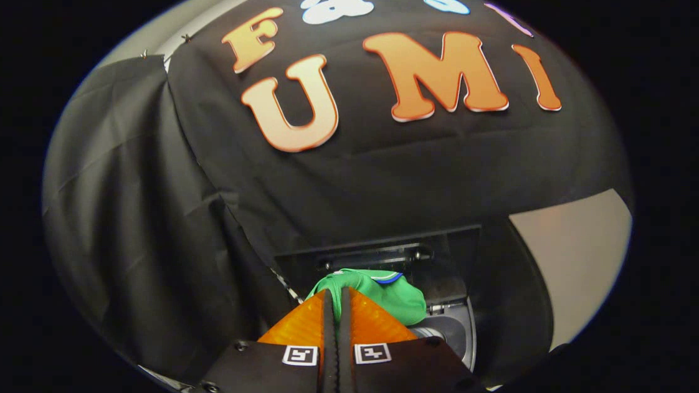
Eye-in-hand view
- What is the depth value of point (268,270) in centimeters?
- 75 cm
- If I'm looking through this camera, how far away is point (202,157) in centimeters?
- 58 cm
- How much distance separates the camera from point (389,220) in centimeters?
- 67 cm
- Identify whichever of point (194,94) and point (497,256) lies farther from the camera.
- point (497,256)
- Can you estimate how far point (389,220) is from point (496,142) in centimeters?
- 47 cm
- In this picture, how far from the camera is point (325,121) in centimeters?
- 53 cm
- Tell me the distance between the camera and point (496,142). Use centimeters.
- 47 cm
